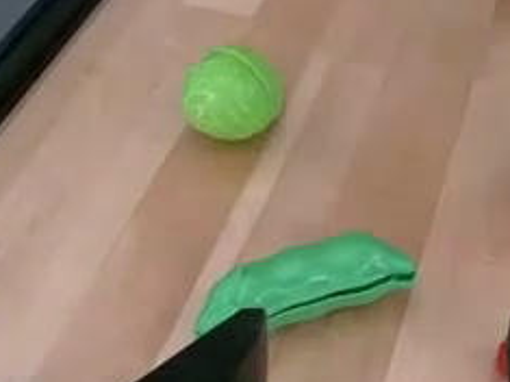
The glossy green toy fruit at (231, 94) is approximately 5 cm in width.
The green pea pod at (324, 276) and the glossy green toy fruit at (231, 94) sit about 11 cm from each other.
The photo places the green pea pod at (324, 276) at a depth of 29 cm.
